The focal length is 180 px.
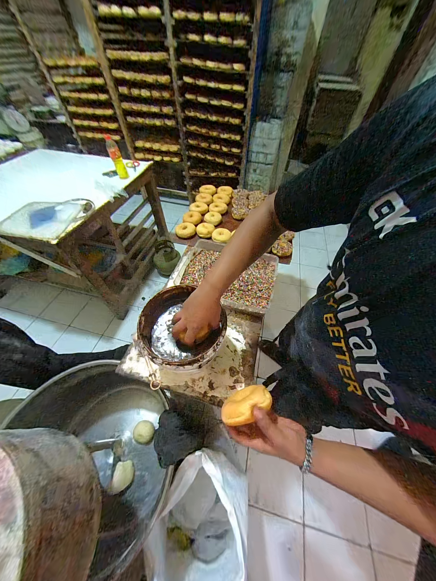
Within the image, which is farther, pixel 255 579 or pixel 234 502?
pixel 255 579

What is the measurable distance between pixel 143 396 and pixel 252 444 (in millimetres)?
713

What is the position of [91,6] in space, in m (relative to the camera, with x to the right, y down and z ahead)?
(-1.007, -2.260, 1.460)

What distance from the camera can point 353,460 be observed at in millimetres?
304

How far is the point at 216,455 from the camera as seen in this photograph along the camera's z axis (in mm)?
671

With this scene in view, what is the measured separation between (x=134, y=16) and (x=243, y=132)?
4.250 ft

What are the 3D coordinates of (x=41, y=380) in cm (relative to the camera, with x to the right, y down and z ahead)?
(-74.8, 38.1, 77.8)

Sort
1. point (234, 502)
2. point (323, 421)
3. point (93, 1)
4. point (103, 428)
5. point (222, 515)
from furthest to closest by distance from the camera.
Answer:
1. point (93, 1)
2. point (103, 428)
3. point (222, 515)
4. point (234, 502)
5. point (323, 421)

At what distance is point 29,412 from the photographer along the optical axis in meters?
0.681

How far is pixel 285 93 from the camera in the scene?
6.063 feet

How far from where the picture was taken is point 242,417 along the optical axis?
324 mm

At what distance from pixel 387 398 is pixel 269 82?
8.373ft

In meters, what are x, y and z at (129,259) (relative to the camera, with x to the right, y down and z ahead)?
(-0.785, -0.276, 1.625)

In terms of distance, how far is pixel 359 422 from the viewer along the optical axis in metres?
0.424

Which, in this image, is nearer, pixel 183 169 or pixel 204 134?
pixel 204 134

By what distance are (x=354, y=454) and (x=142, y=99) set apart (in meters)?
2.956

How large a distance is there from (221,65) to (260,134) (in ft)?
1.975

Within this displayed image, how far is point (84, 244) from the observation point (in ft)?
4.460

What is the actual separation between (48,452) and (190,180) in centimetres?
264.4

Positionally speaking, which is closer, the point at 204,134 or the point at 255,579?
the point at 255,579

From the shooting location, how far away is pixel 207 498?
0.702 meters

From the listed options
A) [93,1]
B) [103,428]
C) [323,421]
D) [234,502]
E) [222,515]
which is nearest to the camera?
[323,421]

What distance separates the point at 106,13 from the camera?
1513mm
